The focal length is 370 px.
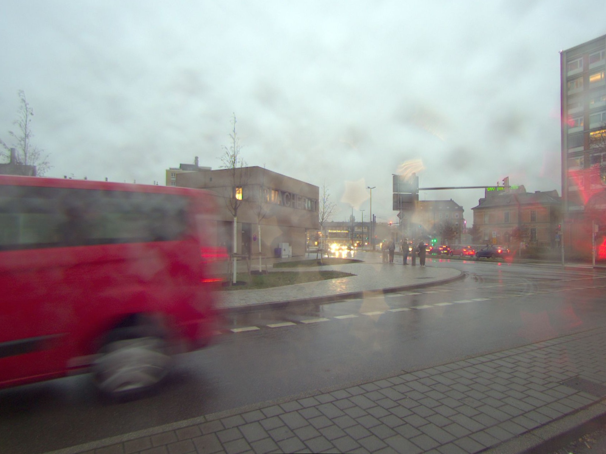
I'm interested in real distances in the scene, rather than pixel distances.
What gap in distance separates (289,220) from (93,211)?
33624mm

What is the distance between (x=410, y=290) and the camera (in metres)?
10.7

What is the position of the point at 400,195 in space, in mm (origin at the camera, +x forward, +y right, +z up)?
(26038, 6858, 2122)

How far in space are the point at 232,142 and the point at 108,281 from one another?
35.7 feet

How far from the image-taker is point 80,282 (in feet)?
10.5

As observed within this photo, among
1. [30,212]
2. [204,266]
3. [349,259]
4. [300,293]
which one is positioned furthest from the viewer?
[349,259]

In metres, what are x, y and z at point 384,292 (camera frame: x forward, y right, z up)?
(10.34, 2.28, -1.75)

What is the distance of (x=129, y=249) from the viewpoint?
3.52m

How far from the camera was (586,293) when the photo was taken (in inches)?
990

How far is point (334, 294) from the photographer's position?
9.95 m

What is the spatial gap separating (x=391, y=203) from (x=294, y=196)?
14018 mm

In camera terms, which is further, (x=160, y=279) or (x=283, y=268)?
(x=283, y=268)

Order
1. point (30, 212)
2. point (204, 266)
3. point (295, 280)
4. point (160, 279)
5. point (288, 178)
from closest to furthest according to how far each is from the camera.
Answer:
point (30, 212), point (160, 279), point (204, 266), point (295, 280), point (288, 178)

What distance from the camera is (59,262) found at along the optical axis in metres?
3.16

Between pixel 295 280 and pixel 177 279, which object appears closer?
pixel 177 279

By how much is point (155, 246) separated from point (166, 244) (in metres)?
0.10

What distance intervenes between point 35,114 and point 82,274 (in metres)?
1.34

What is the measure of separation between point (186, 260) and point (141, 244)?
45 cm

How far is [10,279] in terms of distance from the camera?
9.82 ft

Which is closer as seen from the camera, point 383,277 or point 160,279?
point 160,279

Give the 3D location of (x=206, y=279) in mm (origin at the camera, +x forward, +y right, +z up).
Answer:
(3881, -989, -521)

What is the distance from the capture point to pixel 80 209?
331 cm

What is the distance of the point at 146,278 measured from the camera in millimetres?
3550
